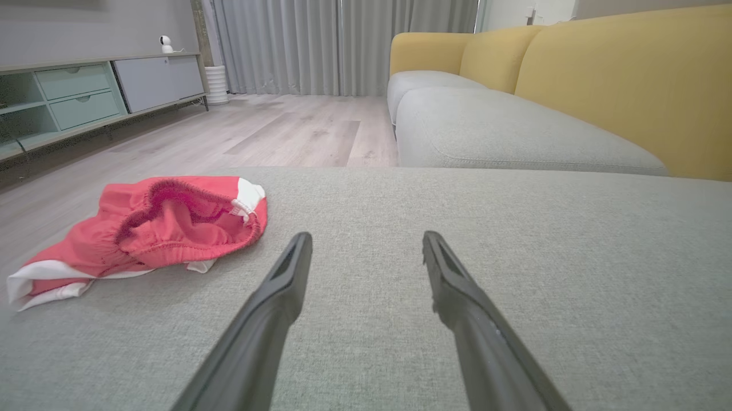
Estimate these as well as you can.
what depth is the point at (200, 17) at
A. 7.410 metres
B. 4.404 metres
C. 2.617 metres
C.
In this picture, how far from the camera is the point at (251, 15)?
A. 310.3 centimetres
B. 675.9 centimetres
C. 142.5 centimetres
A.
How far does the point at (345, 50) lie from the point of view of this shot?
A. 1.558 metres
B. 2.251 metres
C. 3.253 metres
C.
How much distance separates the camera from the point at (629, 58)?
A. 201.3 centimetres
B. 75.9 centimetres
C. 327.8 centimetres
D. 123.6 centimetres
B.
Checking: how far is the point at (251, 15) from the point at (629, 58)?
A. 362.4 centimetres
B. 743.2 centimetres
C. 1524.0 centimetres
A.
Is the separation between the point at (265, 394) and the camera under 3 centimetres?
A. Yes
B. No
B.
